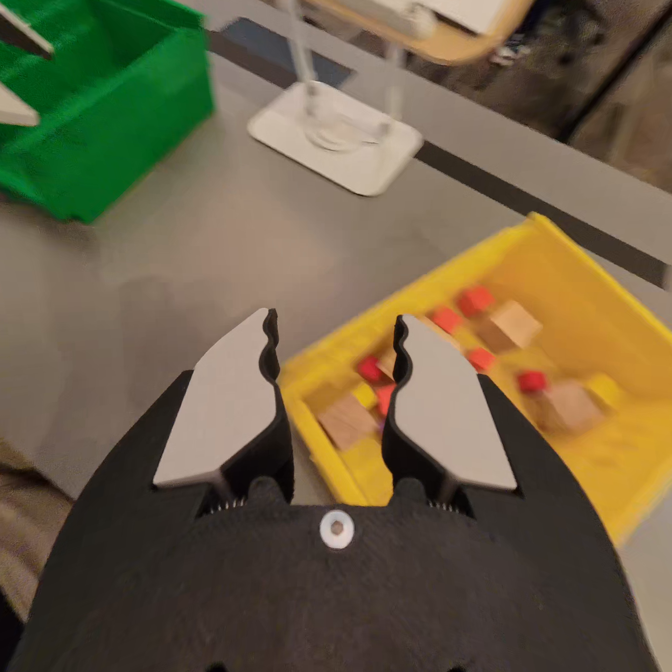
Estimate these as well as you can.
Give me the direct distance from the spot at (382, 126) to the spot at (60, 408). Answer in millimeters. approx. 521 millimeters
Compare the spot at (60, 408) with the spot at (382, 126): which one is closer to the camera? the spot at (60, 408)
Depth reading at the spot at (171, 442) (millimeters)? approx. 68 millimeters
What is the depth value of the spot at (517, 176) (millimeters)? approx. 431 millimeters
Need the closer of the spot at (42, 654) and the spot at (399, 417) to the camera. the spot at (42, 654)
What's the depth of the spot at (91, 210) in this frame (millimeters)? approx. 339 millimeters
How far are the spot at (42, 654) and the spot at (399, 417) from each other (millimeters)? approx. 72 millimeters
